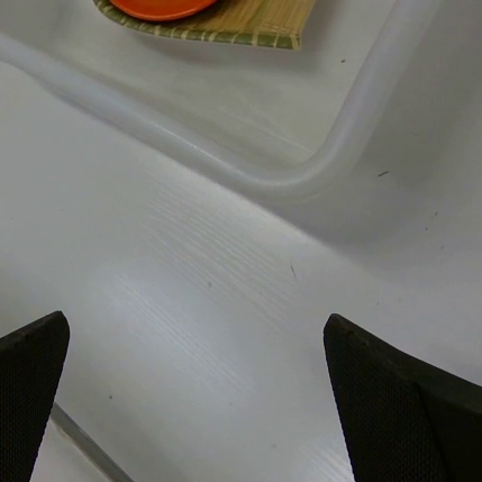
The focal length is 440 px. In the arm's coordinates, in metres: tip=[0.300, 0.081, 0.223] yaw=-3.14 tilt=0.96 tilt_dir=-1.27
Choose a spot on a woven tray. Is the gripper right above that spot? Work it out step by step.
Woven tray: at (258, 23)
Going straight down, the gripper lands at: (307, 298)
Error right in the picture ≈ -0.027 m
Error up in the picture ≈ 0.200 m
Picture right, in the arm's axes = (cos(yaw), sin(yaw)) = (cos(-3.14), sin(-3.14)) = (-1.000, -0.002)
Picture up, in the arm's axes = (-sin(yaw), cos(yaw)) = (0.002, -1.000)
Move = error right * picture right + error up * picture up = -0.027 * (-1.000, -0.002) + 0.200 * (0.002, -1.000) = (0.027, -0.200) m
Goal = tip + move = (0.300, 0.081) + (0.027, -0.200) = (0.327, -0.119) m
Length of the move = sqrt(0.027^2 + (-0.200)^2) = 0.202 m
Lined up (within 0.02 m)? 0.202 >= 0.02, so no
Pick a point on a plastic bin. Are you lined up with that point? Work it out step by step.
Plastic bin: at (275, 124)
Going straight down, the gripper lands at: (307, 298)
Error right in the picture ≈ -0.024 m
Error up in the picture ≈ 0.137 m
Picture right, in the arm's axes = (cos(yaw), sin(yaw)) = (cos(-3.14), sin(-3.14)) = (-1.000, -0.002)
Picture up, in the arm's axes = (-sin(yaw), cos(yaw)) = (0.002, -1.000)
Move = error right * picture right + error up * picture up = -0.024 * (-1.000, -0.002) + 0.137 * (0.002, -1.000) = (0.024, -0.137) m
Goal = tip + move = (0.300, 0.081) + (0.024, -0.137) = (0.324, -0.056) m
Length of the move = sqrt(0.024^2 + (-0.137)^2) = 0.139 m
Lined up (within 0.02 m)? 0.139 >= 0.02, so no
